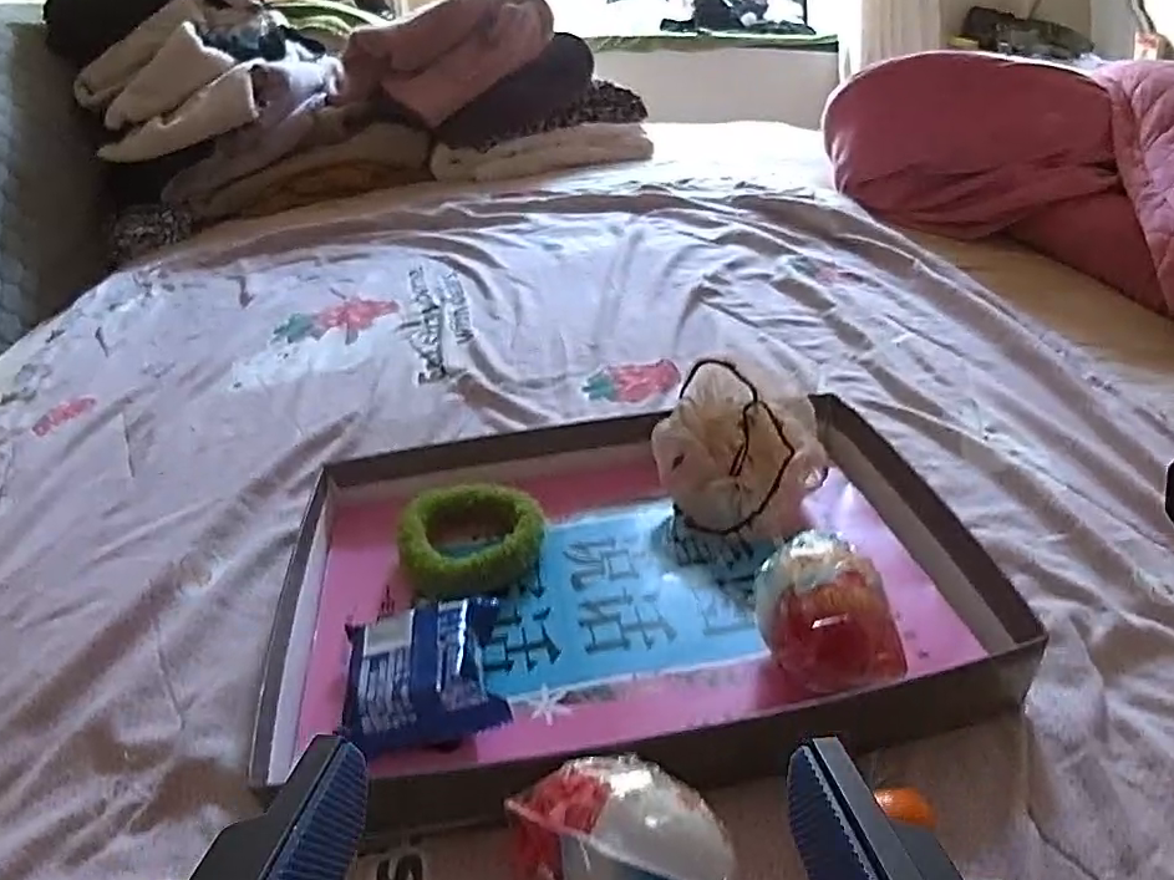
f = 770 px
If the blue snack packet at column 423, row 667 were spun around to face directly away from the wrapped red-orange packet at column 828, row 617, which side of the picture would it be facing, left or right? left
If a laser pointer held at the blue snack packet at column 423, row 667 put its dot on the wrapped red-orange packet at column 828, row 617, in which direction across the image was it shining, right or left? right
